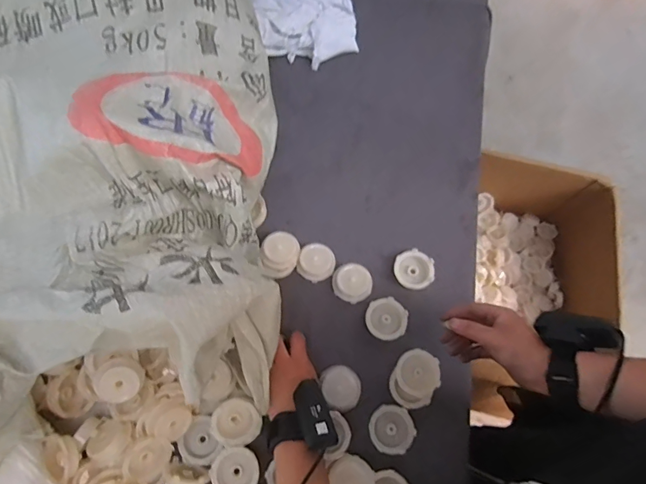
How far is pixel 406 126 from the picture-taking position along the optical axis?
69.6cm

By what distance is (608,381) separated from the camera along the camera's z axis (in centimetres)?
37.6

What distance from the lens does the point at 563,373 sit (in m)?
0.396

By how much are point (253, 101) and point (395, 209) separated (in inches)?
10.10

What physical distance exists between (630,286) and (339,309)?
3.956ft

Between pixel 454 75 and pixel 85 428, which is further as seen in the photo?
pixel 454 75

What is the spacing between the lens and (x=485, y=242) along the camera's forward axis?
3.858ft

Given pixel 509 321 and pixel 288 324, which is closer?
pixel 509 321

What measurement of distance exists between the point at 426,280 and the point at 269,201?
252 mm

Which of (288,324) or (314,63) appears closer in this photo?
(288,324)

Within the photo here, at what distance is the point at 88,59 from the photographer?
0.501 m

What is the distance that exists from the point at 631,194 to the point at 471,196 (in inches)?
45.50

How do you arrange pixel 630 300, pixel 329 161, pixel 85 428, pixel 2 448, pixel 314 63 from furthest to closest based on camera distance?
pixel 630 300 > pixel 314 63 > pixel 329 161 > pixel 85 428 > pixel 2 448

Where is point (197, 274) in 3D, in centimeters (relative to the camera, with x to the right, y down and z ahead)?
(-11.7, 3.0, 39.3)

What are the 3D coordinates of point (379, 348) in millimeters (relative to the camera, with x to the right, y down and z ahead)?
(76, 143, 561)

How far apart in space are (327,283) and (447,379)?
20.2cm

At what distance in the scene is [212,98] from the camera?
1.577 feet

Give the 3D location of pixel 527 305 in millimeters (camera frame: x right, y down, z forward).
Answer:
(537, 168, 1111)

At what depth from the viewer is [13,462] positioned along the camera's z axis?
40.4 cm

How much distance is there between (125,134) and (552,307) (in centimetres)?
111.6

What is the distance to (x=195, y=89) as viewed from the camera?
1.543 ft

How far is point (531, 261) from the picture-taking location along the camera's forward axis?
117.8cm

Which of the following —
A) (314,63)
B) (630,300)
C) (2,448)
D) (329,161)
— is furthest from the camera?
(630,300)
